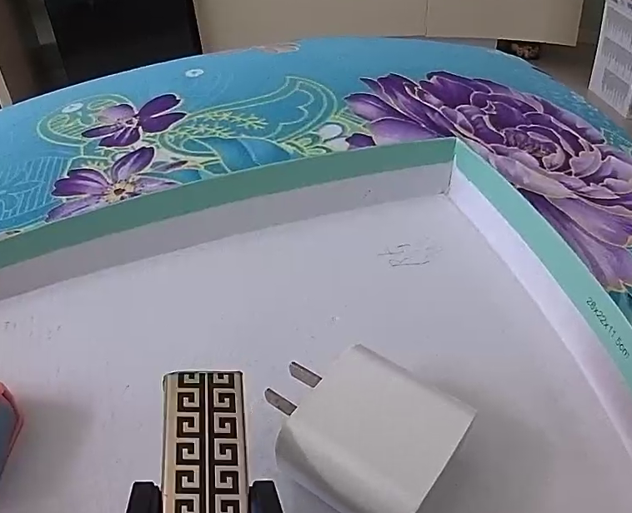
distance camera to the white charger plug seen at (x=375, y=444):
12 centimeters
viewer distance to the slim gold-and-black lighter seen at (x=206, y=502):
10 centimeters
the surface at (x=27, y=111) or the surface at (x=64, y=301) in front:
the surface at (x=64, y=301)
the white charger plug seen at (x=375, y=444) to the slim gold-and-black lighter seen at (x=206, y=502) dist:
5 centimeters
the surface at (x=497, y=359) to the surface at (x=27, y=111) straight line:
36 centimeters
depth reading for the surface at (x=497, y=359):
18 centimeters
closest between the surface at (x=132, y=415) and the surface at (x=334, y=489):
the surface at (x=334, y=489)
